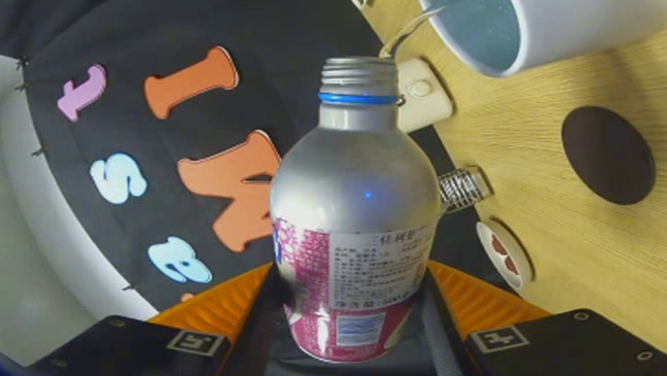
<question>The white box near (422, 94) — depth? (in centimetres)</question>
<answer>Maybe 44.3cm.</answer>
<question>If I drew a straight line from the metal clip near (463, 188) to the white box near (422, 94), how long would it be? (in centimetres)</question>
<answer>About 21.3cm.</answer>
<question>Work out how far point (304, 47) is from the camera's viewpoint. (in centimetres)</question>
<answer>Roughly 71.4cm from the viewpoint.</answer>
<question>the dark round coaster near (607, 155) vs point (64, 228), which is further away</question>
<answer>Point (64, 228) is the farther one.</answer>
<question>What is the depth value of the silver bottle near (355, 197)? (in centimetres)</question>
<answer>About 9.9cm from the camera.</answer>
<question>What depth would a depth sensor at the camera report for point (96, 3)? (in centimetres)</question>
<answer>62.0cm, roughly.</answer>
